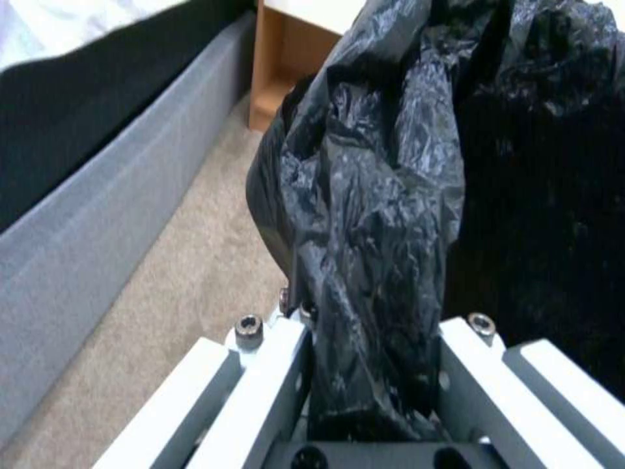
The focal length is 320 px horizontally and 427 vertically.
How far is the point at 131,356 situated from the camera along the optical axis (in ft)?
1.671

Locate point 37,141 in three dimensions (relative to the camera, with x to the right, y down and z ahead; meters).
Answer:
(-0.334, -0.084, 0.382)

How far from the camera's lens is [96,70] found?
447 mm

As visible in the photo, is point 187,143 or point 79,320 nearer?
point 79,320

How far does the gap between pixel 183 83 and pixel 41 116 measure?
0.341 metres

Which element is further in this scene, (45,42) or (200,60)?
(200,60)

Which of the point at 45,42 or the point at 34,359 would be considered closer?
the point at 45,42

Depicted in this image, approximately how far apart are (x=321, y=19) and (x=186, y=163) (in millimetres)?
435

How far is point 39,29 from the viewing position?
0.986ft

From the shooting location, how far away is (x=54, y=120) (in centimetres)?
39.8

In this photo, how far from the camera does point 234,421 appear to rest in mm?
75

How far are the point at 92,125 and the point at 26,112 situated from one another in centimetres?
11.1

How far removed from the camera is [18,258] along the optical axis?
36.3cm

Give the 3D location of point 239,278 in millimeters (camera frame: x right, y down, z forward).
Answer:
(-151, 67, 654)

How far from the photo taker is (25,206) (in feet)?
1.269

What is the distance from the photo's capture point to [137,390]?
1.586ft

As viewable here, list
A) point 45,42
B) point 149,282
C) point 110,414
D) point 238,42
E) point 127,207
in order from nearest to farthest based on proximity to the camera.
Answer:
point 45,42 → point 110,414 → point 127,207 → point 149,282 → point 238,42

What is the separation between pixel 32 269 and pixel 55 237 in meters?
0.038

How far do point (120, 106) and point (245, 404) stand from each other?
1.855 feet

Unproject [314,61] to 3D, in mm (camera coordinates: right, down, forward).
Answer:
(6, -468, 1148)

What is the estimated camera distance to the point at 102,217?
471 mm

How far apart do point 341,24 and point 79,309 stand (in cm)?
72.4

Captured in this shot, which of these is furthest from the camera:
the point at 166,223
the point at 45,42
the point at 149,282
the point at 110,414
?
the point at 166,223
